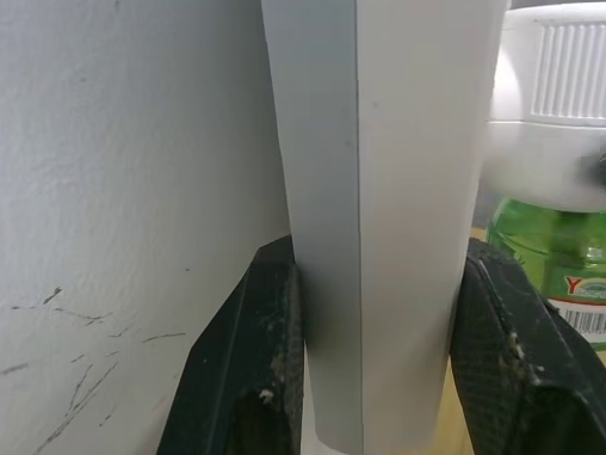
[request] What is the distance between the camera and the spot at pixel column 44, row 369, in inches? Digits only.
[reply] 3
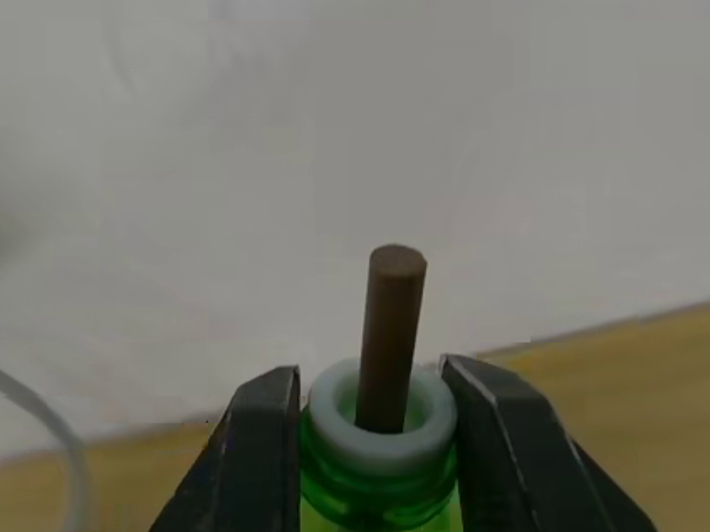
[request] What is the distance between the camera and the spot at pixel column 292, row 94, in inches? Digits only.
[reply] 8
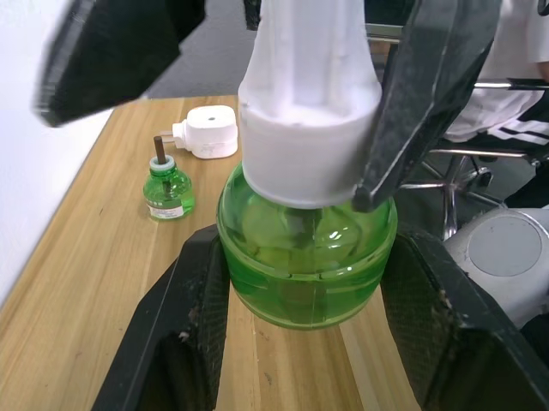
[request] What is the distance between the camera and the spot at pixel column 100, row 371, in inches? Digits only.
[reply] 8
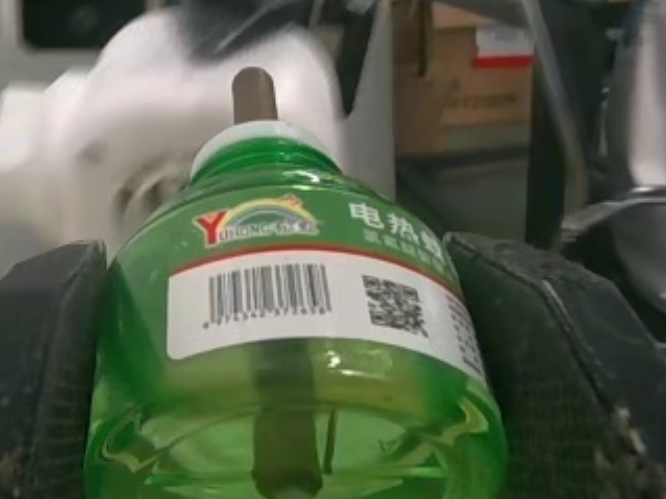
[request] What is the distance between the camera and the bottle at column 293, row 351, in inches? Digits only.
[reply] 3
